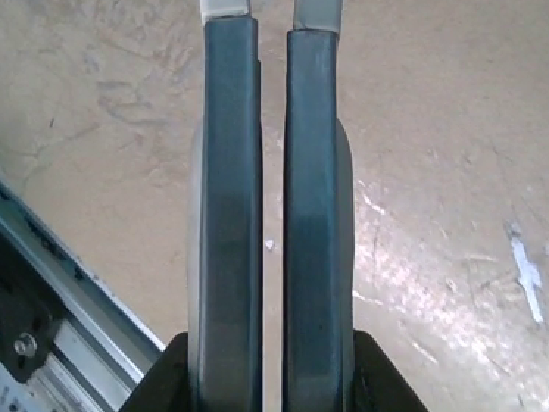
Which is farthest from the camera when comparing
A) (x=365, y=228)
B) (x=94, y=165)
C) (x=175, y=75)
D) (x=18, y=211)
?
(x=18, y=211)

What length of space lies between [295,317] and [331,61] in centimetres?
3.7

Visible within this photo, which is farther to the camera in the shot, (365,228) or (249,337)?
(365,228)

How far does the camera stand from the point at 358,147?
240 millimetres

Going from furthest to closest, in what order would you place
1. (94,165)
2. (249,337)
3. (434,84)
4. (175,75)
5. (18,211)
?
(18,211), (94,165), (175,75), (434,84), (249,337)

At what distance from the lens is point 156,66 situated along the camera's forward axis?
28.5 cm

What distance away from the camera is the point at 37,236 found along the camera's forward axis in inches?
14.14

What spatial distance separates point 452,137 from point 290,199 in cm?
15.4

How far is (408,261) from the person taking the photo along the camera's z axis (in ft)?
0.782

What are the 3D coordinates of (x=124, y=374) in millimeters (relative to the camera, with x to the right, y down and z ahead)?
(-87, 98, 341)

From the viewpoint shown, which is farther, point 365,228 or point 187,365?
point 365,228

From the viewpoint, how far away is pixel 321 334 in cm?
8.1

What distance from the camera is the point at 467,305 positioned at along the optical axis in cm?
23.0

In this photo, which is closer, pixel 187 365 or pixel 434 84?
pixel 187 365

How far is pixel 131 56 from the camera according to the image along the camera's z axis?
0.960 feet

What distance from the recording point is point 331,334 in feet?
0.265

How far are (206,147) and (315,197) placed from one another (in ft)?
0.057

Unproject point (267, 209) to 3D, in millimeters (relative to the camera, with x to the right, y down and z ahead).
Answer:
(-3, 1, 267)

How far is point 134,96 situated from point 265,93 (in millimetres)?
80

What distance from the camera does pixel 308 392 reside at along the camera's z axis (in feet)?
0.262

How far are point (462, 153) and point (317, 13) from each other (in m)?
0.149

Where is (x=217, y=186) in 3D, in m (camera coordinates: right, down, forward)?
(-0.008, -0.003, 0.083)

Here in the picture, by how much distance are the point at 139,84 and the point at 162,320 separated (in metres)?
0.126
